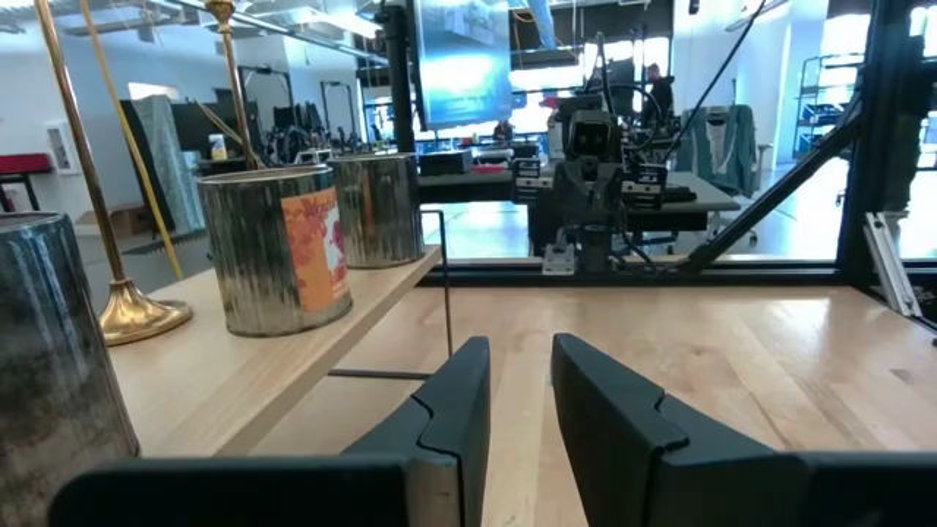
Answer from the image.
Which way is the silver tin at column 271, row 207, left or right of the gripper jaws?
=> Looks like left.
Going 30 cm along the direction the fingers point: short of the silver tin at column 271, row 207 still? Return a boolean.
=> false
